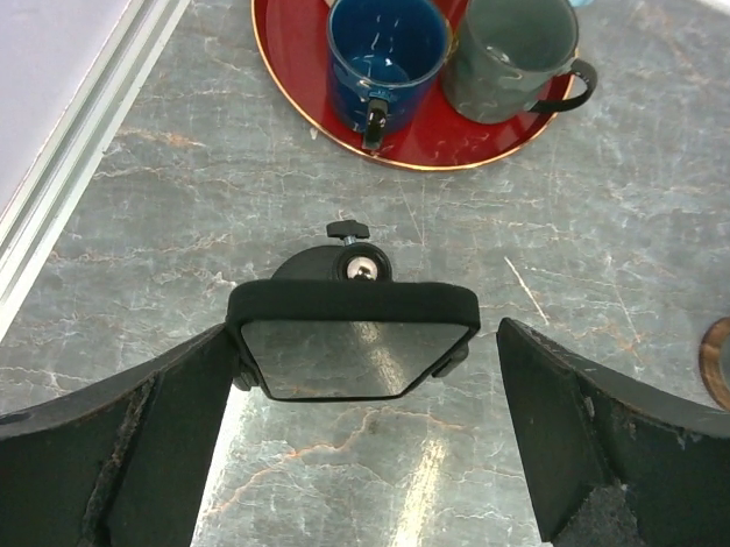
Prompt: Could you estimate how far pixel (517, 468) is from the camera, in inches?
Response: Roughly 14 in.

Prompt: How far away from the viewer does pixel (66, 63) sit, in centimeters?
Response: The depth is 38 cm.

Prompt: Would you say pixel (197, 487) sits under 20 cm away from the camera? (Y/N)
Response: Y.

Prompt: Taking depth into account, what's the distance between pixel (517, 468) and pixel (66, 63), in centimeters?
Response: About 50 cm, straight-line.

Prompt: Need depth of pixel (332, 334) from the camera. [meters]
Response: Somewhere near 0.13 m.

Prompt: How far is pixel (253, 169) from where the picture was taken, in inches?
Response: Depth: 15 in.

